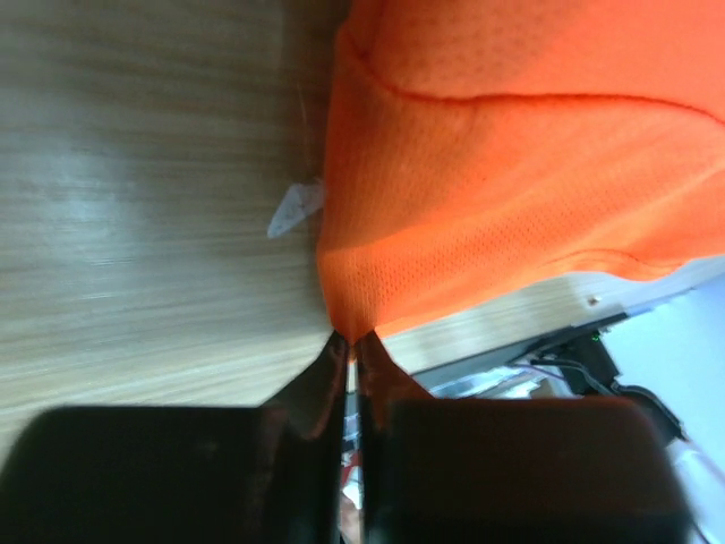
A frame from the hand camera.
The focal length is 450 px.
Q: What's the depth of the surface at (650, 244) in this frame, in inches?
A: 6.4 inches.
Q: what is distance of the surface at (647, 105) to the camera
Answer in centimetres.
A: 7.7 centimetres.
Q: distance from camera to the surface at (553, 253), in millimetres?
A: 133 millimetres.
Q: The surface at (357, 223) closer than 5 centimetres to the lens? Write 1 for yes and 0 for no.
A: 0
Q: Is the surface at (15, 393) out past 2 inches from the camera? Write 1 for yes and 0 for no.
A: 1
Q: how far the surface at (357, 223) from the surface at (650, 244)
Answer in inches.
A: 5.3 inches.
